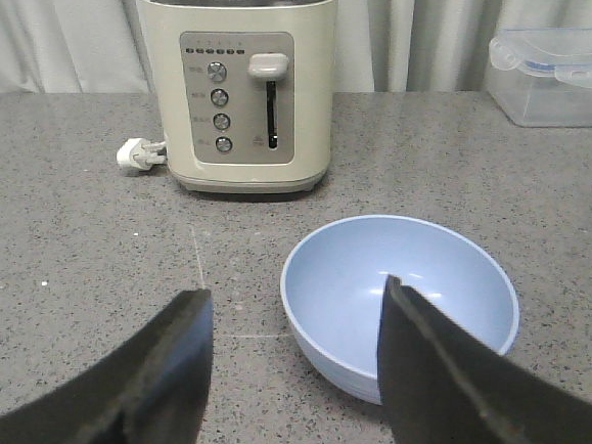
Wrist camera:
[request] Compare the depth of point (x=326, y=197) and point (x=244, y=383); which is closer to the camera?
[reply] point (x=244, y=383)
[request] What's the depth to point (x=390, y=1) in centimetres? A rough figure will do.
[reply] 60 cm
[request] I'm wondering how far point (x=16, y=65) is from point (x=390, y=1). I need it in centimetres. A rough figure will do.
[reply] 47 cm
[request] please estimate depth for point (x=547, y=170)
I need it in centimetres. A rough figure will do.
[reply] 50 cm
[request] What's the depth to point (x=560, y=177) in centimetres? A rough figure will do.
[reply] 49 cm
